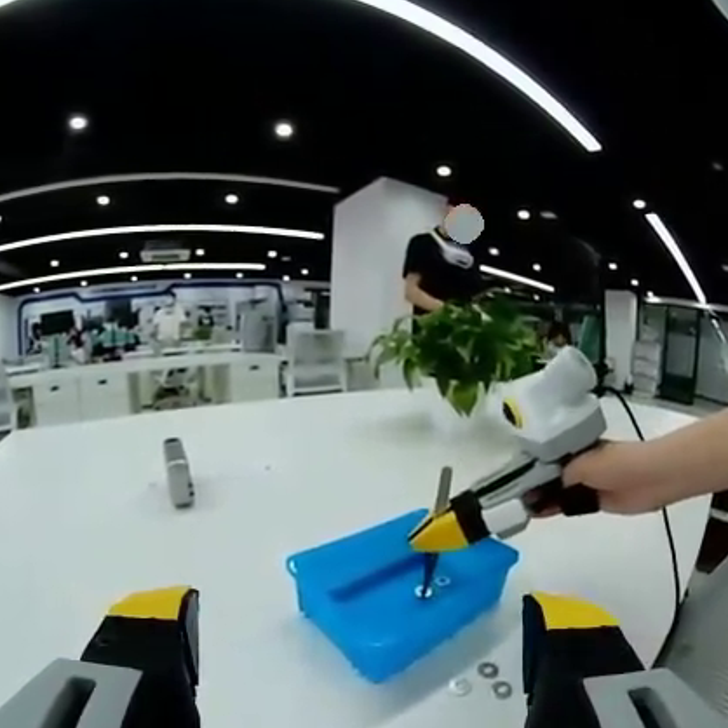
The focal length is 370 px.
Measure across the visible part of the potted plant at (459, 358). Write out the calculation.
Physical size ≈ 21.3 cm
Opposite edges: (428, 313), (485, 395)
Size in the image = sqrt((485 - 428)^2 + (395 - 313)^2) = 100 px
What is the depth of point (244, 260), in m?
4.924
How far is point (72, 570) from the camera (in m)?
0.274
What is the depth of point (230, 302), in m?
4.993
